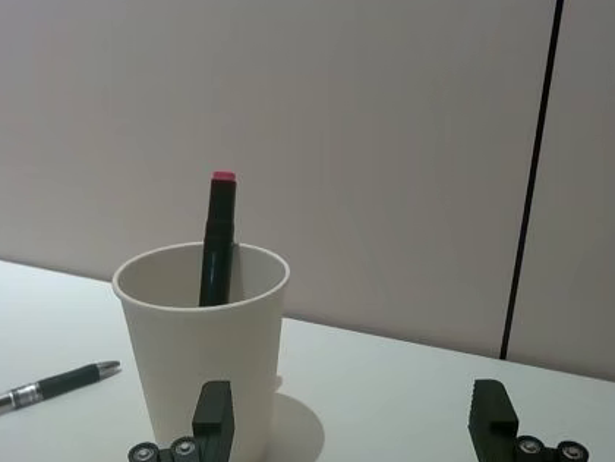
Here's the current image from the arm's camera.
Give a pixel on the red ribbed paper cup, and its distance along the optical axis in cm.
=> Red ribbed paper cup not found
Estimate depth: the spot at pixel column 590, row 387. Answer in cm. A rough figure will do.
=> 39
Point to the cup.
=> column 204, row 351
